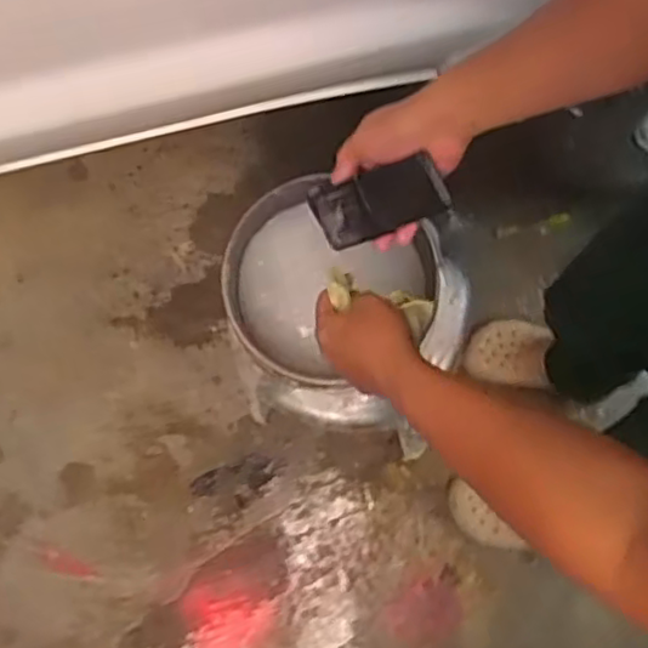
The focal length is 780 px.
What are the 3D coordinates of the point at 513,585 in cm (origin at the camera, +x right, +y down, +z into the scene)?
(33.6, 46.2, 142.0)

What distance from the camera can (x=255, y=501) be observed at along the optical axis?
149.6 cm

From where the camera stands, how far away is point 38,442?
1527mm

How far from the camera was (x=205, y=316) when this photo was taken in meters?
1.528

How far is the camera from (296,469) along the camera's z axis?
1508 mm

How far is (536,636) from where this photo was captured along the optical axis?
4.640ft

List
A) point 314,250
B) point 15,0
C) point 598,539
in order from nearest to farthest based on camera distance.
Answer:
point 598,539, point 15,0, point 314,250

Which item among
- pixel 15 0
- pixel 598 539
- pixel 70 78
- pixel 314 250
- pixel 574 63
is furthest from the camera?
pixel 314 250

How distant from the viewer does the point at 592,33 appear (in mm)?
545

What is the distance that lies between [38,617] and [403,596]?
670 millimetres

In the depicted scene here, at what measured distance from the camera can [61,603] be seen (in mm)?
1463

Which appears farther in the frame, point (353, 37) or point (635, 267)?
point (635, 267)

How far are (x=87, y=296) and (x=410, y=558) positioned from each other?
80.7 cm

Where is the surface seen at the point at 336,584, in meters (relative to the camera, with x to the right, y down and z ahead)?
(0.023, 0.474, 1.458)

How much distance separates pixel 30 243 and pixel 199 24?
1.020 metres

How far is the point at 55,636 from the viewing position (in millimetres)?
1451

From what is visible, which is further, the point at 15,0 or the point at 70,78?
the point at 70,78

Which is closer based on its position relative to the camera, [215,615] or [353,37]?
[353,37]

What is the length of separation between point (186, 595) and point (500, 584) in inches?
22.45

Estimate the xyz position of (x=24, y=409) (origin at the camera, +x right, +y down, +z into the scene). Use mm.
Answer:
(-592, 168, 1544)

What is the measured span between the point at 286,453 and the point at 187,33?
946 millimetres

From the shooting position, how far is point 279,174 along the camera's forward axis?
1.566 m

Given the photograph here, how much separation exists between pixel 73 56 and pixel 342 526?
102.9 cm
